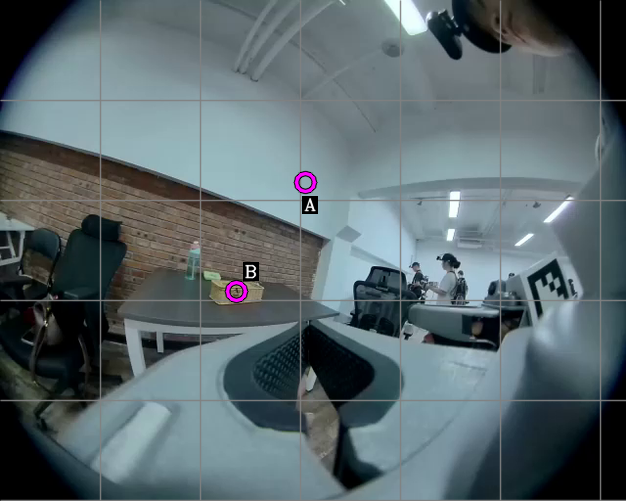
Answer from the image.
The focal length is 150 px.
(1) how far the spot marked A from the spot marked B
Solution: 1.35 m.
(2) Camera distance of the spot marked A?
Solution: 1.59 m.
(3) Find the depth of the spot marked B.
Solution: 0.74 m.
